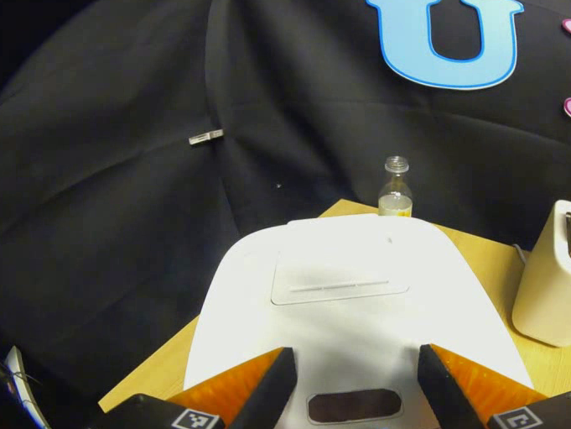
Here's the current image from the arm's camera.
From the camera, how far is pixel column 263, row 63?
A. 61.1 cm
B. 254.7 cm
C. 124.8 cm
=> A.
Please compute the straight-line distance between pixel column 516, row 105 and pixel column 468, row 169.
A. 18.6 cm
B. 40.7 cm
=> A.
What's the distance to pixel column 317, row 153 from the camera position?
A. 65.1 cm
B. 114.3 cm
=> A.
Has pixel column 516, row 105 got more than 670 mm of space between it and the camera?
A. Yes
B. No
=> B.
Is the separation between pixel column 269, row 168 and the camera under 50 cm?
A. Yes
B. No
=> B.
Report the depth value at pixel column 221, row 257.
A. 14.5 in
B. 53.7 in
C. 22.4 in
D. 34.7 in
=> D.
